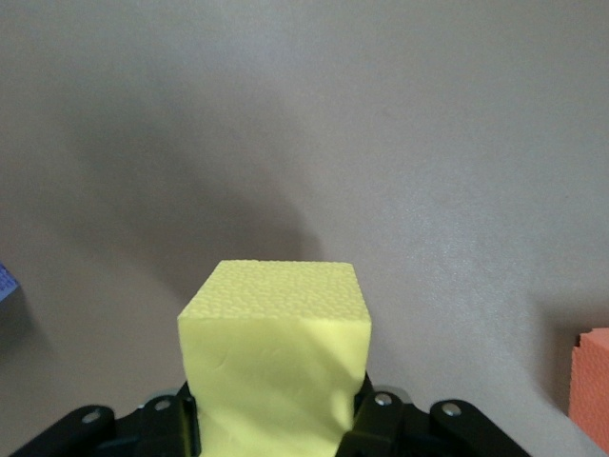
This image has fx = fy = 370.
How far does the point at [234, 323] lie from the point of view of this shot? [cm] Reply in plain English. Looks like 11.1 cm.
How much distance lies between the point at [234, 323] and the yellow block at [274, 314], point to point? [cm] Reply in plain English. approx 1.2 cm
Let me check the distance from the point at [429, 41] to the point at [189, 29]. [cm] Reply in plain English. I get 13.1 cm.
Work out how far the yellow block at [274, 314] is from the camera's viewpoint. [cm] Reply in plain English. I'd say 11.3 cm.
Tell me how far into the scene the point at [387, 171] sits, measured from the camera. [cm] Reply in plain English. Depth: 20.9 cm.
How far is the point at [292, 235] located from the point at [119, 130]? [cm] Reply in plain English. It comes to 11.7 cm.
If you stretched a string from the point at [183, 151] straight to the point at [387, 171], how long would it be? [cm] Reply in plain English. Just about 11.8 cm.
